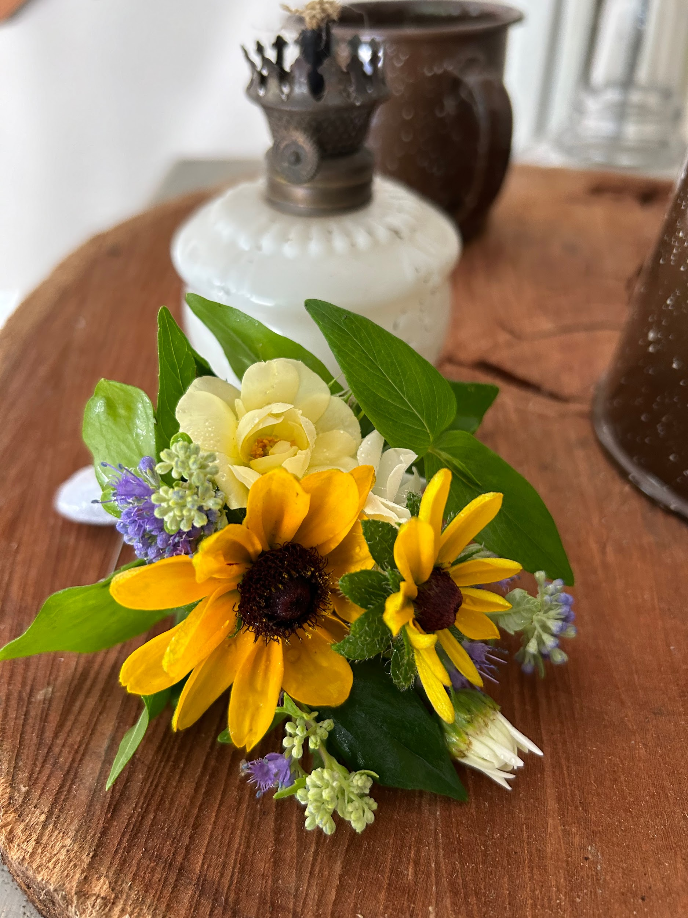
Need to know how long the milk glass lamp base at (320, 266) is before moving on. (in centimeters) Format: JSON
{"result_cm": 8}
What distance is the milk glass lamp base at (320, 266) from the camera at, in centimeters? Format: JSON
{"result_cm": 36}
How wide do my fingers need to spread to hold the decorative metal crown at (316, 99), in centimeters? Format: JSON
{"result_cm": 4}
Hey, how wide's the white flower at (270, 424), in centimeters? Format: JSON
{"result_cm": 4}
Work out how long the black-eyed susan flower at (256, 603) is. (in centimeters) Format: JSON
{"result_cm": 7}
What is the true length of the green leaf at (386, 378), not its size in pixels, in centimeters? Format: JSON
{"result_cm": 4}
